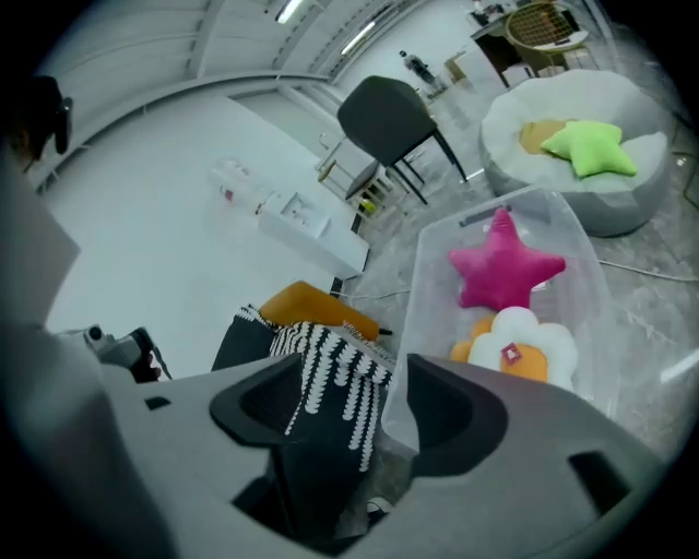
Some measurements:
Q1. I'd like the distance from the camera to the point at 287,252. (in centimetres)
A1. Around 122.3 centimetres.

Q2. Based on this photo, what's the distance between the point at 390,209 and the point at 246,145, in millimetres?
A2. Around 1571 millimetres.

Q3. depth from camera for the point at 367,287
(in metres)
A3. Around 1.152 metres.

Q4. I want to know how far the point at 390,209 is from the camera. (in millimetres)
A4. Around 1504 millimetres.

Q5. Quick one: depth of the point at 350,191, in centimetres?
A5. Around 127.3 centimetres.

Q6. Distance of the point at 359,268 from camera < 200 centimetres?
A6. Yes.

